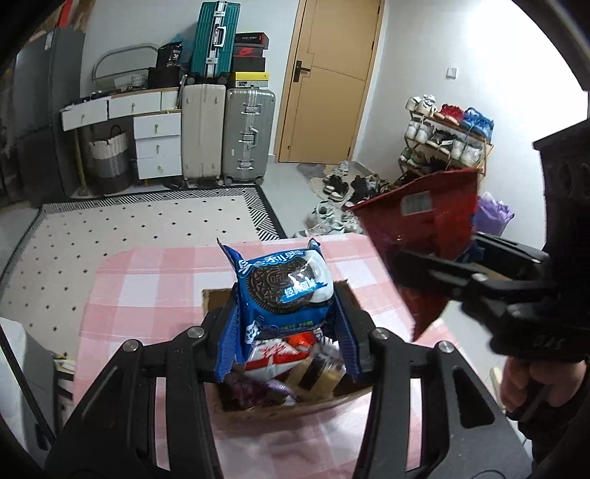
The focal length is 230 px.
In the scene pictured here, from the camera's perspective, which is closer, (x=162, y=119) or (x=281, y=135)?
(x=162, y=119)

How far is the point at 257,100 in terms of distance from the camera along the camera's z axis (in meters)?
1.498

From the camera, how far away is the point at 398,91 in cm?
189.9

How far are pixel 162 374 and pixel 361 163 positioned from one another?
2.890m

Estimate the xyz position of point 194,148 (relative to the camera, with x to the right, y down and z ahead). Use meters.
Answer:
(-0.738, -0.641, 1.577)

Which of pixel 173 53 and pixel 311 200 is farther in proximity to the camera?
pixel 311 200

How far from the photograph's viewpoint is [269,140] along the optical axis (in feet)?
5.721

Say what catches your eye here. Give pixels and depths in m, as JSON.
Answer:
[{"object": "pink checked cloth", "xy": [148, 295], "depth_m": 0.373}, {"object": "dotted rug", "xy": [129, 221], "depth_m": 1.284}, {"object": "open cardboard box", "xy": [295, 407], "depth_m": 0.184}, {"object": "door", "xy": [328, 81], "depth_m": 2.028}, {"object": "blue Oreo pack", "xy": [284, 291], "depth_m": 0.105}, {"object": "shoe rack", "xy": [443, 136], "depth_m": 1.341}]

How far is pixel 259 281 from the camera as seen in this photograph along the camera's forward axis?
0.108m

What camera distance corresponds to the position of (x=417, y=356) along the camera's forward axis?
66 millimetres

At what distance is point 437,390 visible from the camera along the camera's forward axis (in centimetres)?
4.9

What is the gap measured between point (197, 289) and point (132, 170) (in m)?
1.762

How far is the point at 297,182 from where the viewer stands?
2.098 meters

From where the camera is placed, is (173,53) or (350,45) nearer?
(173,53)

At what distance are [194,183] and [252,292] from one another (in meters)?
1.875

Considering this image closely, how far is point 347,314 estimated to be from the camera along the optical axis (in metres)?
0.092

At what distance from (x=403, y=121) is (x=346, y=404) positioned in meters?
2.428

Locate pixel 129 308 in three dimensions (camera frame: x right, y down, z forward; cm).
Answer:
(-30.3, 14.8, 33.6)
